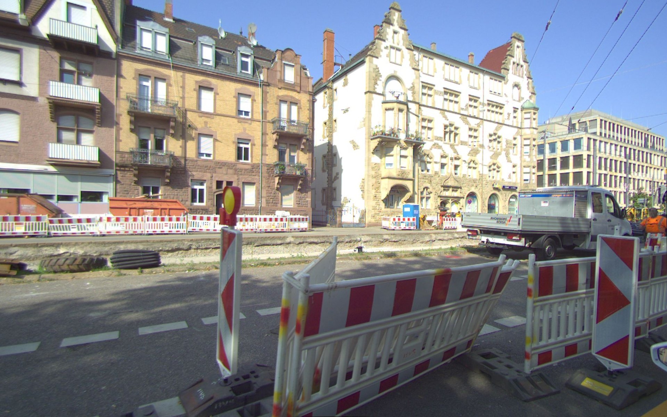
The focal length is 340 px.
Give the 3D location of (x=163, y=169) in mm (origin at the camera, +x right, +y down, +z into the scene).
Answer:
(-12095, -2771, 23913)

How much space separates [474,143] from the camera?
138 ft

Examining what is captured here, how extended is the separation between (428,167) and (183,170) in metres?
25.2

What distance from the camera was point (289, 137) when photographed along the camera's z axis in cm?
2916

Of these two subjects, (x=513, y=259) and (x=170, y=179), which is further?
(x=170, y=179)

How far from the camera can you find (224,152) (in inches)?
1047

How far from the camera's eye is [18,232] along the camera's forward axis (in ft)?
55.8

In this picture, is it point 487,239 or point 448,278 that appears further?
point 487,239

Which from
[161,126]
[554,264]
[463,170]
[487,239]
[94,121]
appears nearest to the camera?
[554,264]

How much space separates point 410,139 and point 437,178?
6591 mm

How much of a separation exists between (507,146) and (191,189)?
39.0 meters

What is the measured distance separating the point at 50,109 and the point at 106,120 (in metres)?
2.88

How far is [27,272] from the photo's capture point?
6.03 m

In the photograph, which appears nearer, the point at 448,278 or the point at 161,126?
the point at 448,278

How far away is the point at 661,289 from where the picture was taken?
434 cm

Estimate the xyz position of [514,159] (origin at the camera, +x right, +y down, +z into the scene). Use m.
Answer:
(24.14, -6.68, 46.20)

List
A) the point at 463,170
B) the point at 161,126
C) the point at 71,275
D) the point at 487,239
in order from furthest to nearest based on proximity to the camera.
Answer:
1. the point at 463,170
2. the point at 161,126
3. the point at 487,239
4. the point at 71,275

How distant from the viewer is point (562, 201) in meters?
10.8

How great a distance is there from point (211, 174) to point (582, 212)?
2327cm

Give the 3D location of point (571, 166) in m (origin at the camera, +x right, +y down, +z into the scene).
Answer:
(54.69, -10.00, 79.45)

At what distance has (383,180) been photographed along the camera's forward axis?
110 ft

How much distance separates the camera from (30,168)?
2070 centimetres

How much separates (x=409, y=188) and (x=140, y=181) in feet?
78.1
